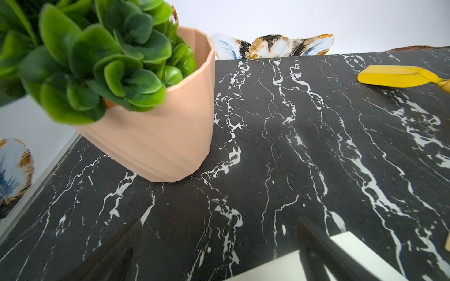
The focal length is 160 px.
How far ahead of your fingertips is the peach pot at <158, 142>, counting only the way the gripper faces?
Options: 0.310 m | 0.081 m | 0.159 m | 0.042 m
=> 0.042 m
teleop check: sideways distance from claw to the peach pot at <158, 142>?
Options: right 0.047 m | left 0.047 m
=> left 0.047 m
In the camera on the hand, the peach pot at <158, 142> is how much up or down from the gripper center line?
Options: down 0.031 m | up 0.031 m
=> up 0.031 m
